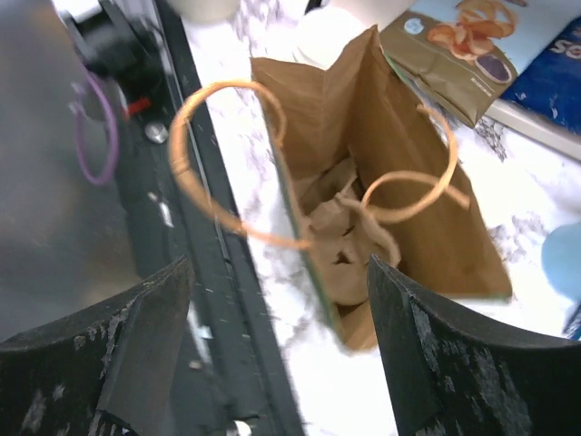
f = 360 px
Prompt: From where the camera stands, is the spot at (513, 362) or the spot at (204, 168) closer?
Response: It's the spot at (513, 362).

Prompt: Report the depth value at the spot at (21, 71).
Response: I'd say 577 millimeters.

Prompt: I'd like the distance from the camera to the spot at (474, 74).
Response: Its depth is about 459 millimeters.

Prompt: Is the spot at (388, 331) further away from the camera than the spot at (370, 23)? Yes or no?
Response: no

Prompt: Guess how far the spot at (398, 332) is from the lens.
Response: 106 millimeters.

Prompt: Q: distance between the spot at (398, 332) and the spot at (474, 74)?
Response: Close to 465 millimeters.

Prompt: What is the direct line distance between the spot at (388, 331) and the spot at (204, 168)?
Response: Around 454 millimeters, point to point.

